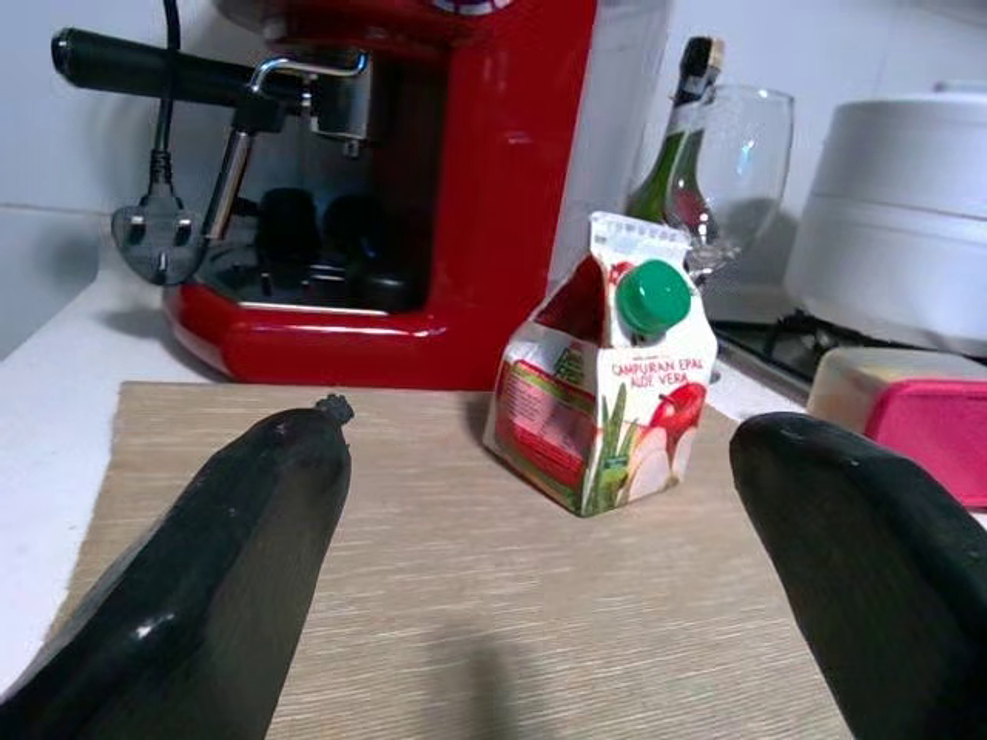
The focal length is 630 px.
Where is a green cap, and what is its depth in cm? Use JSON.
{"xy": [653, 292], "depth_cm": 24.4}
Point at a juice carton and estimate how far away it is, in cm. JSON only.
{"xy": [608, 366], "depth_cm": 24.1}
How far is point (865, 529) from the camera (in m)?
0.070
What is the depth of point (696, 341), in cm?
26.4
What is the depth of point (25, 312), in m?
0.478
